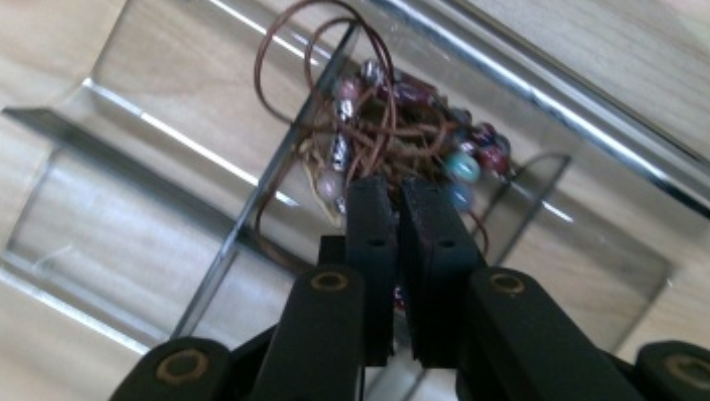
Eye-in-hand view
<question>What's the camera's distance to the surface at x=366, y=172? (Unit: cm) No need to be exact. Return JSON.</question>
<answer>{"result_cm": 11}</answer>
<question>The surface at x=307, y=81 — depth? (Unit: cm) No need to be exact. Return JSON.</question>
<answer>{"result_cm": 12}</answer>
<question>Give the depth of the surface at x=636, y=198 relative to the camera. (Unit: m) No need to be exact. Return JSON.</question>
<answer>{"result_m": 0.13}</answer>
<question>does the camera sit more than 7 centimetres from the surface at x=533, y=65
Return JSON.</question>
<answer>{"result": true}</answer>
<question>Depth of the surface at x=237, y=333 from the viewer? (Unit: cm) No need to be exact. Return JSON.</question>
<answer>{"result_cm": 14}</answer>
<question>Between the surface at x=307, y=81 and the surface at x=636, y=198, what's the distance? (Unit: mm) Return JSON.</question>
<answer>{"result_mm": 103}</answer>
